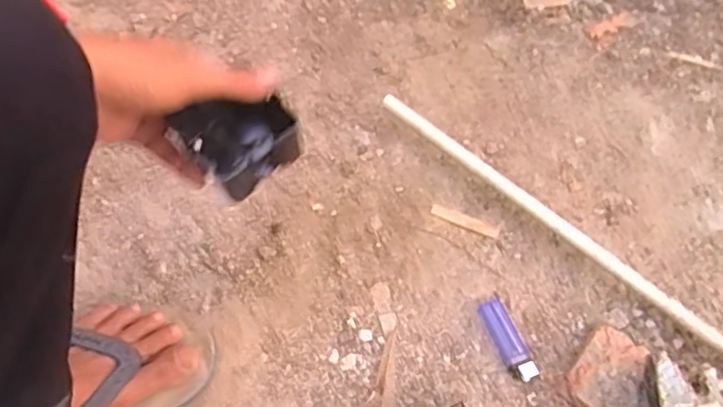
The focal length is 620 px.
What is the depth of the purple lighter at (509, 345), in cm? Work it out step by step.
Edges: (486, 301), (528, 382)
Physical span ≈ 8.9 cm
Span in the image = √((528 - 486)² + (382 - 301)²) = 91 px
Depth = focal length · physical span / span in the image = 620 · 8.9 / 91 = 60.6 cm
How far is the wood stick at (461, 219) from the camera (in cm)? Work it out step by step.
Edges: (431, 207), (498, 235)
Physical span ≈ 7.8 cm
Span in the image = √((498 - 431)² + (235 - 207)²) = 73 px
Depth = focal length · physical span / span in the image = 620 · 7.8 / 73 = 66.2 cm
